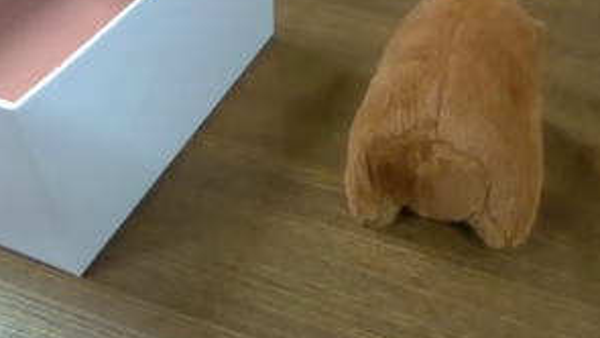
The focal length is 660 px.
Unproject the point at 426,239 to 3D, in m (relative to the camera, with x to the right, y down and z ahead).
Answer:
(0.055, 0.031, 0.288)

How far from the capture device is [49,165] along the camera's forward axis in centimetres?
22.9

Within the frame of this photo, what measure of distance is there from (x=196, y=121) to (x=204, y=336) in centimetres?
11.6

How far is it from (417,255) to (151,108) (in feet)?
0.425

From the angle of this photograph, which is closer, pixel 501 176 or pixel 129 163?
pixel 501 176

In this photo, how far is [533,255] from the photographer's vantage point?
11.10 inches

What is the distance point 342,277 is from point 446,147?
0.071 meters

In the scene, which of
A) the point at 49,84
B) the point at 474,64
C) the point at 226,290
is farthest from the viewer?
the point at 226,290

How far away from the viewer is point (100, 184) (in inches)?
10.38

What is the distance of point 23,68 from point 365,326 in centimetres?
23.8

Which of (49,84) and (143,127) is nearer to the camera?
(49,84)

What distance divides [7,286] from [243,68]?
16.4 centimetres

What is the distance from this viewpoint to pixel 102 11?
404 millimetres

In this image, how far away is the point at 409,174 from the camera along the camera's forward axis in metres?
0.255

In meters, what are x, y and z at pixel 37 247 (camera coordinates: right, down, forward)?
(-0.105, 0.031, 0.267)

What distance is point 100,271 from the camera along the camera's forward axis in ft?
0.902

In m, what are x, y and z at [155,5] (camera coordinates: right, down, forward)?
(-0.056, -0.064, 0.259)

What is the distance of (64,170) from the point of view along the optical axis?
0.778ft

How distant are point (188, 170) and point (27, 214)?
8.4 centimetres

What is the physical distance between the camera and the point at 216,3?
309 millimetres

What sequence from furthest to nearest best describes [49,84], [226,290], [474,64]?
[226,290] > [474,64] > [49,84]

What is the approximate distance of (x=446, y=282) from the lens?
0.272 metres

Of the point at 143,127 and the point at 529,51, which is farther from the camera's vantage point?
the point at 143,127
